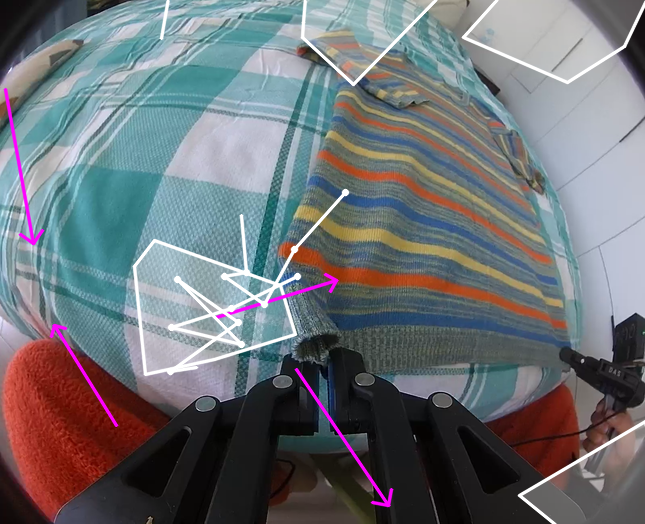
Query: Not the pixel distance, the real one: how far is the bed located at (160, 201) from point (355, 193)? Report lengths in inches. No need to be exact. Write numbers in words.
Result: Five inches
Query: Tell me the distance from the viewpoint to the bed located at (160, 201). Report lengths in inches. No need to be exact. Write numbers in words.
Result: Five inches
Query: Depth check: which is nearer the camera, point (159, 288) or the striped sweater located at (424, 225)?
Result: Point (159, 288)
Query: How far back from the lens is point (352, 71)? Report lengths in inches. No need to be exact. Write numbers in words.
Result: Nine inches
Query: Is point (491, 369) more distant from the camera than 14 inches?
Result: No
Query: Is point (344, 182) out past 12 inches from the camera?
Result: No
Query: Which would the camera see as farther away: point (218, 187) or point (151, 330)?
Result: Point (218, 187)
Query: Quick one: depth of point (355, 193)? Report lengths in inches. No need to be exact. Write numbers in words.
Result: Seven inches
